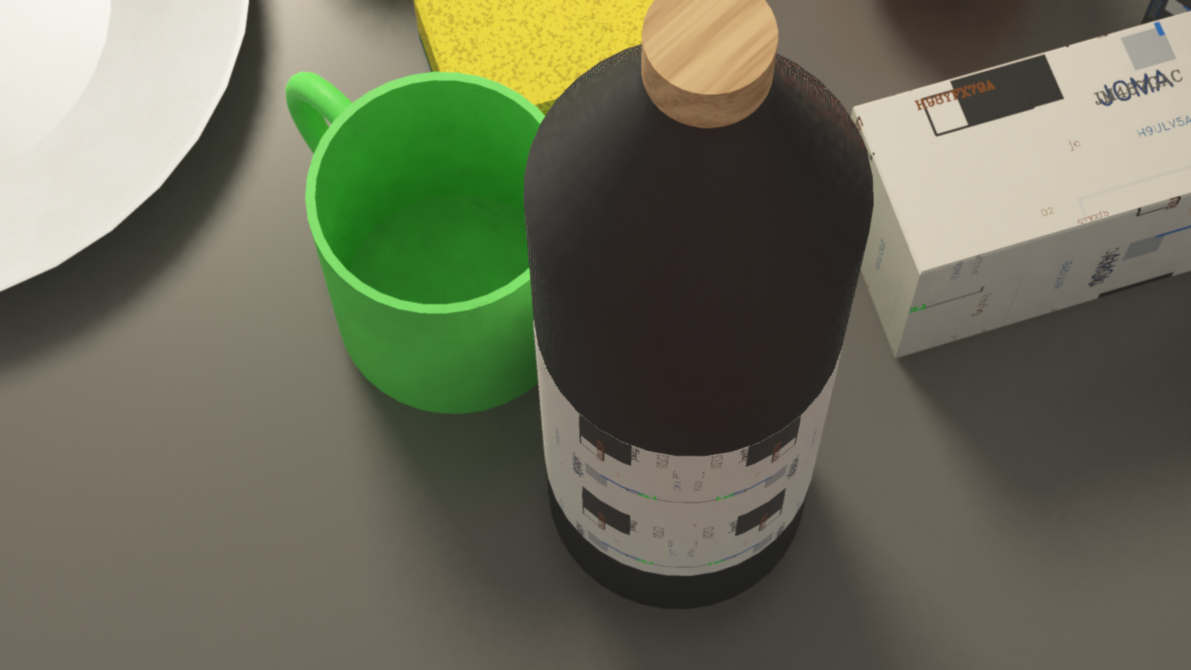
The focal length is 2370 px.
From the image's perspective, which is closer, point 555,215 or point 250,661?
point 555,215

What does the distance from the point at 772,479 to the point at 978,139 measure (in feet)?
0.508

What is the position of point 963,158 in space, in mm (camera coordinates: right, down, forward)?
(120, -58, 774)

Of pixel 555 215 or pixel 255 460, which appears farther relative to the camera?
pixel 255 460

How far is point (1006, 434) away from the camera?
81.6 cm

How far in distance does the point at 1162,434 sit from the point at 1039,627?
8.3cm

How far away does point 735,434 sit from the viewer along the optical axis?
0.637 metres

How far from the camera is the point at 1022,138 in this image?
2.548 ft

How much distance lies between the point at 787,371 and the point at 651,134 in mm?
93

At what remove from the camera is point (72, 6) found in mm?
878

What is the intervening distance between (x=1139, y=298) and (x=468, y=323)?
248 mm

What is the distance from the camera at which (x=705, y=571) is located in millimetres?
755

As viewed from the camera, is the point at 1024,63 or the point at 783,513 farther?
the point at 1024,63

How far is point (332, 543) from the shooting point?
803mm

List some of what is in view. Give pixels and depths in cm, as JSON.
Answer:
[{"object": "bottle", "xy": [691, 299], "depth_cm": 56.8}]

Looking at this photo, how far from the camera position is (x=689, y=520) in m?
0.703

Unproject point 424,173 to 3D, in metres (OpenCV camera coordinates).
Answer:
(-0.060, -0.056, 0.829)

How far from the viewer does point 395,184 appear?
82.7 centimetres
